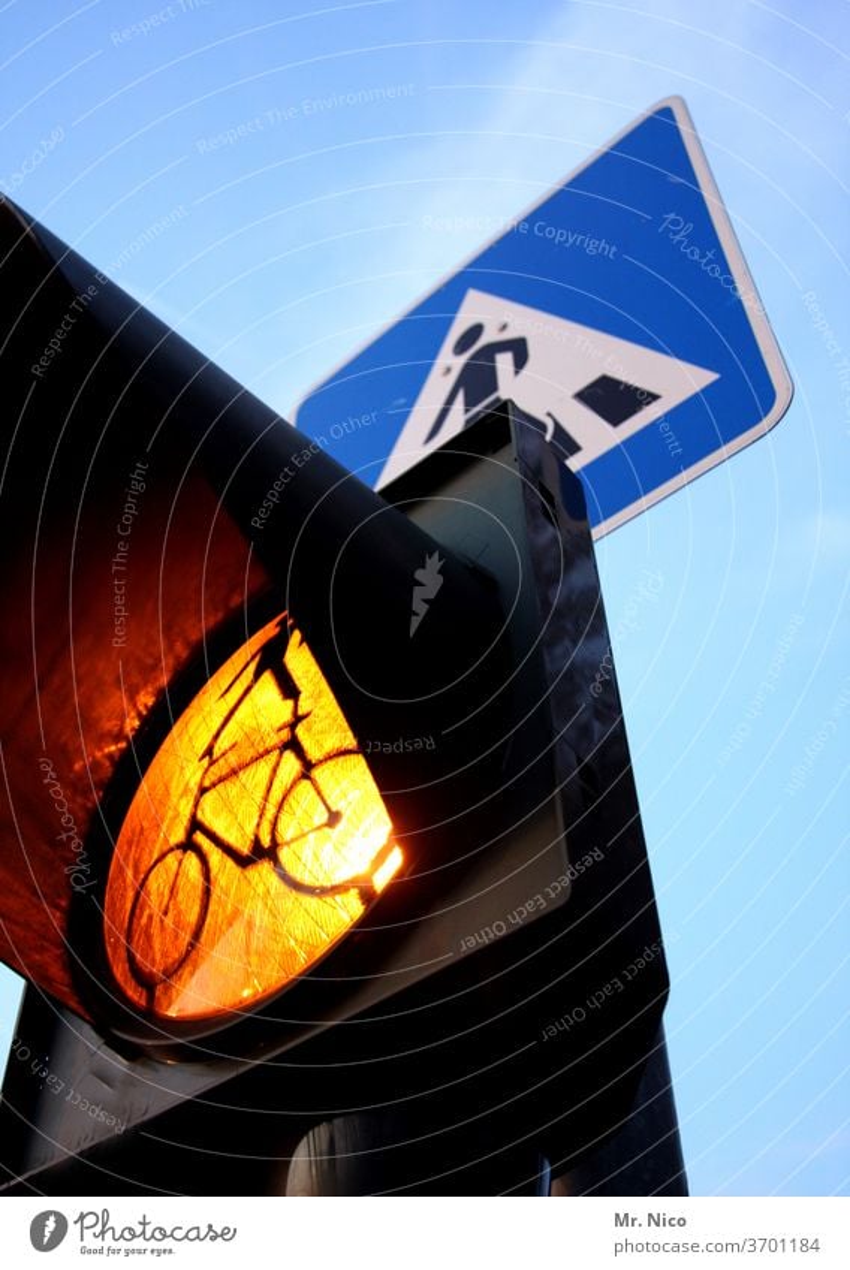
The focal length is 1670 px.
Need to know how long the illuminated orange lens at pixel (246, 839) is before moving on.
0.180 m

